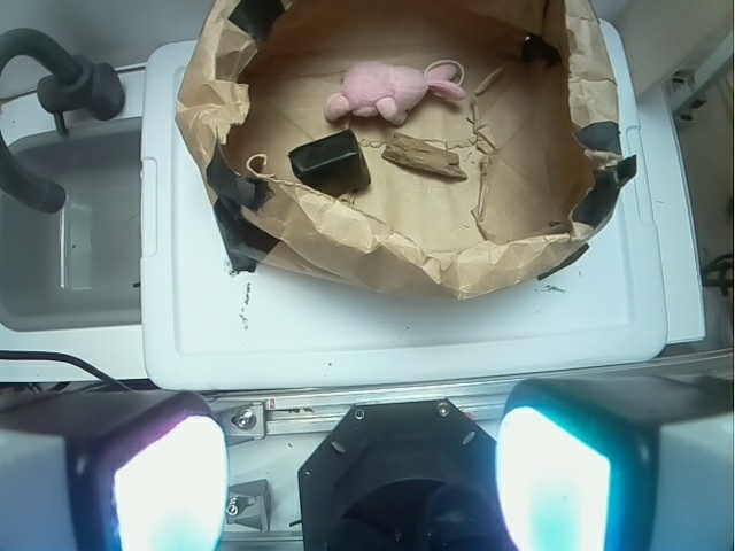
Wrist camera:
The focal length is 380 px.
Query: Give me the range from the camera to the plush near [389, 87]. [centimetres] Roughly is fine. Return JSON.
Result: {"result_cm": 27}
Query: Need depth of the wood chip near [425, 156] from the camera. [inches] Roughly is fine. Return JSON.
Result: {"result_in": 12}
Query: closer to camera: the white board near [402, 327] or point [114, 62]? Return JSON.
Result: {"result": "white board near [402, 327]"}
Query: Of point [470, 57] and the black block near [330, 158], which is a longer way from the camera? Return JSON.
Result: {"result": "point [470, 57]"}
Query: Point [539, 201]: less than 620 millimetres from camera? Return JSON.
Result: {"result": true}
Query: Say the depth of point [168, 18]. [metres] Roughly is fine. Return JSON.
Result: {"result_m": 0.30}
